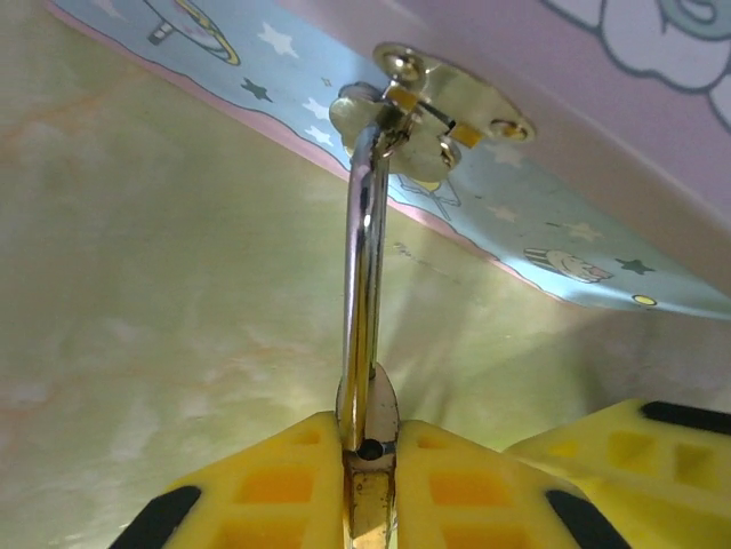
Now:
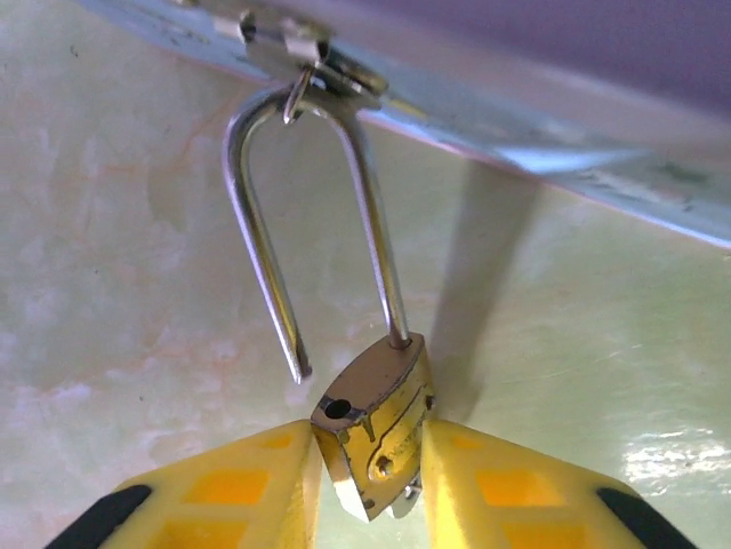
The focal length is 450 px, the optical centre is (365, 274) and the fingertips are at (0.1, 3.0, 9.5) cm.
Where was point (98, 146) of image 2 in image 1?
out of view
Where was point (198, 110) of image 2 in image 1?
[46, 92]
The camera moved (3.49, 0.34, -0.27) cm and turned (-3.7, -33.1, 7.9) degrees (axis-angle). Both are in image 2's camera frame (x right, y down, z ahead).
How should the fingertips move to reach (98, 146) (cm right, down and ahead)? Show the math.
Match in image 1: out of view, so can't triangulate
Estimated depth: about 13.5 cm
Right of the camera = (x - centre x) * depth / focal length = (98 - 365) * 13.5 / 450 = -8.0 cm
Down from the camera = (y - centre y) * depth / focal length = (146 - 274) * 13.5 / 450 = -3.8 cm
Offset = (right, down, depth) - fingertips = (-8.0, -3.8, 13.5) - (0.1, 3.0, 9.5) = (-8.1, -6.8, 4.0) cm
Between the fingers? no
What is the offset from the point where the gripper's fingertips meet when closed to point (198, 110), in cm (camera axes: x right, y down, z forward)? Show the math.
Match in image 1: (46, 92)
Lens distortion: small
Without the rotation = (46, 92) rotated by (3.7, 33.1, -7.9) degrees = (325, 118)
Shift in x = 325 - 198 = 127 px
Pixels from centre = 325 - 365 = -40 px
Depth = (focal length * move right - pixels from centre * move ahead) / shift = (450 * 3.49 - (-40) * (-0.27)) / 127 = (1570.5 - 10.8) / 127 = 1559.7 / 127 = 12.3 cm
Right of the camera = (x - centre x) * depth / focal length = (198 - 365) * 12.3 / 450 = -4.6 cm
Down from the camera = (y - centre y) * depth / focal length = (110 - 274) * 12.3 / 450 = -4.5 cm
Offset = (right, down, depth) - fingertips = (-4.6, -4.5, 12.3) - (0.1, 3.0, 9.5) = (-4.7, -7.5, 2.8) cm
Between the fingers? no
